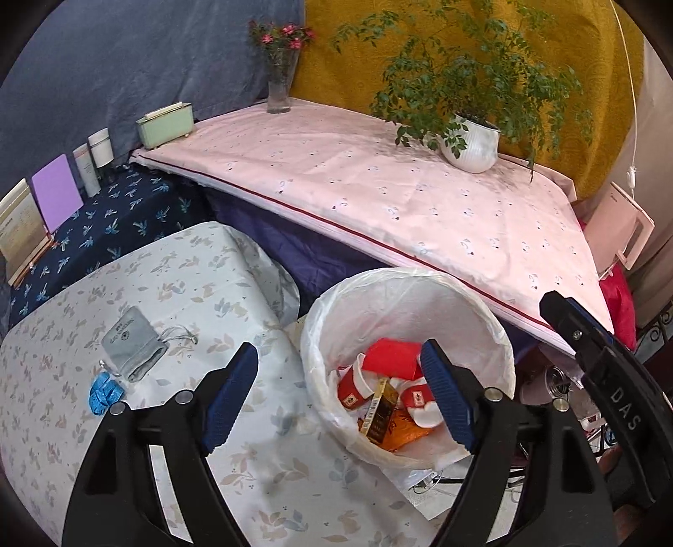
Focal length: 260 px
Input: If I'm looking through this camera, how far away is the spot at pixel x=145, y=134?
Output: 55.7 cm
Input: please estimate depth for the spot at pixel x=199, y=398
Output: 7.2 cm
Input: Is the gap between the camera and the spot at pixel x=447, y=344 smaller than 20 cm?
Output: No
